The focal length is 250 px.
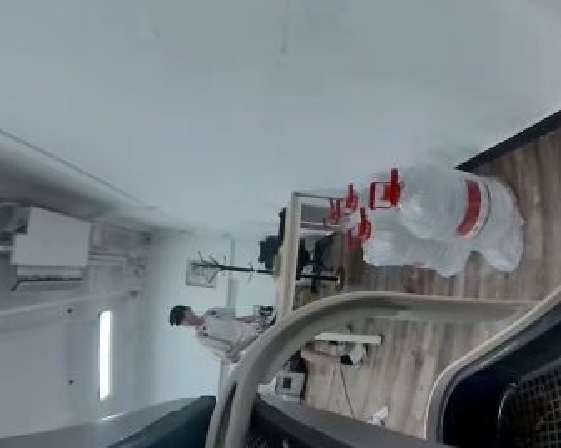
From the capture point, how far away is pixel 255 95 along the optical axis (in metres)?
0.711

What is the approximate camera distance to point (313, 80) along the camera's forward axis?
638mm

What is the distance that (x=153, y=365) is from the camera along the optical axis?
3.044 meters

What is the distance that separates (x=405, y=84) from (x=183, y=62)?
21.22 inches

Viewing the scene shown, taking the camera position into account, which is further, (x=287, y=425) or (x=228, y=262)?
(x=228, y=262)

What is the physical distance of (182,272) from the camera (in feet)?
10.889

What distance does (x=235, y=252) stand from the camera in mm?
3375

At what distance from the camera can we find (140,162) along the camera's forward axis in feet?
3.773

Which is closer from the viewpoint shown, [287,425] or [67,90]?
[287,425]

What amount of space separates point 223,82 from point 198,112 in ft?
0.591

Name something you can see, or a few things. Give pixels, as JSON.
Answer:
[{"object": "handle", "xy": [350, 310]}]

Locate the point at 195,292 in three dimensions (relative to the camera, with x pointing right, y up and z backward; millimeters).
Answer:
(-1166, -938, -3260)

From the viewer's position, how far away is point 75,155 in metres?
1.002

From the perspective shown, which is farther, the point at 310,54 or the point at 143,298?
the point at 143,298

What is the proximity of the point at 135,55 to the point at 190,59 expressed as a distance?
5.36 inches

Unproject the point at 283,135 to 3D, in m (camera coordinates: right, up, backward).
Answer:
(0.018, 0.322, -0.930)

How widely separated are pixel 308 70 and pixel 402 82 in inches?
8.94

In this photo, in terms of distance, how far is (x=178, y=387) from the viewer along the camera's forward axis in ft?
9.747
